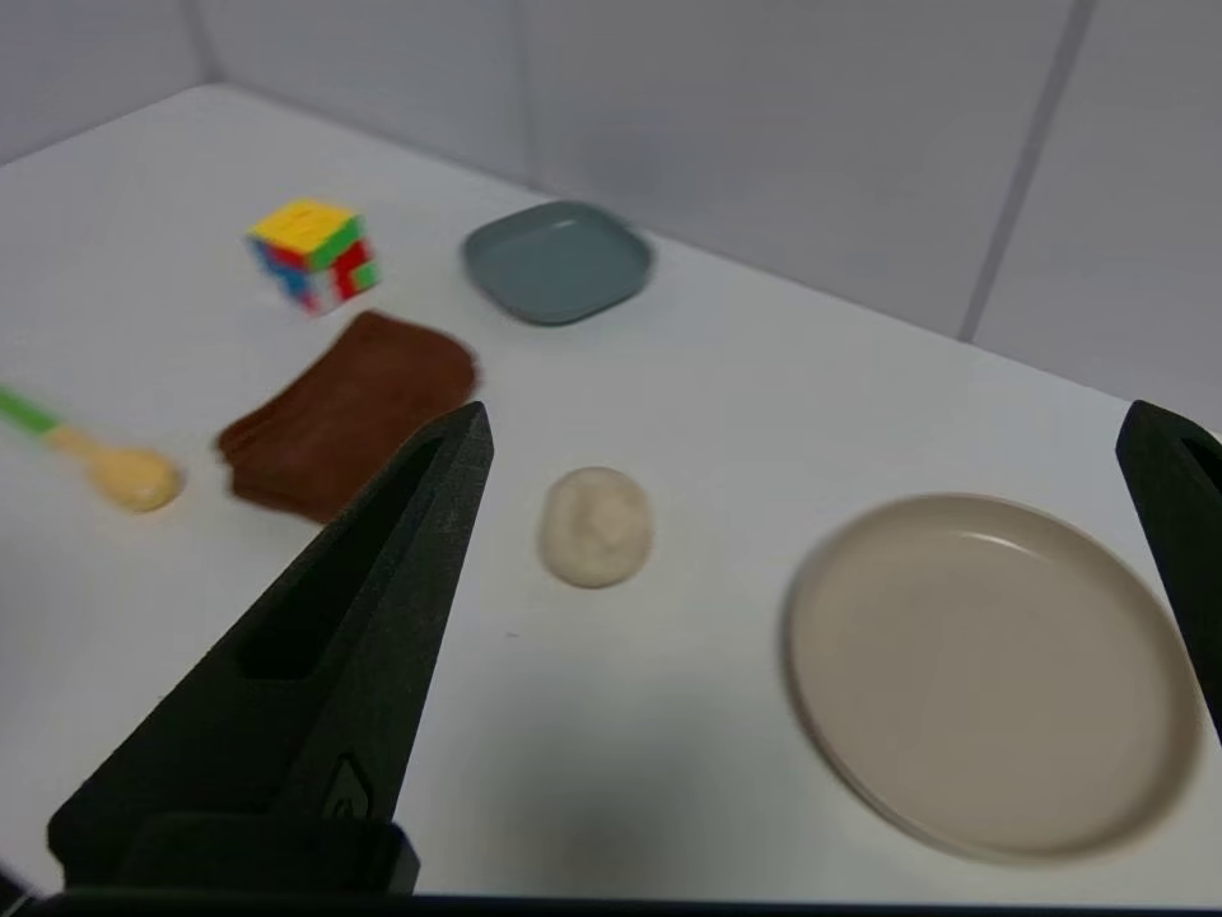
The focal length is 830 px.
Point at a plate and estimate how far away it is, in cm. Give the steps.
Location: (993, 676)
Opposite edges: (842, 530), (1141, 829)
Apparent span = √((1141 - 842)² + (829 - 530)²) = 423 px
Actual span ≈ 20.7 cm
Distance from the camera = focal length · actual span / apparent span = 830 · 20.7 / 423 = 40.6 cm
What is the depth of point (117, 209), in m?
0.670
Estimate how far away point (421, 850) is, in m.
0.366
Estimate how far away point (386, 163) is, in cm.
76.5
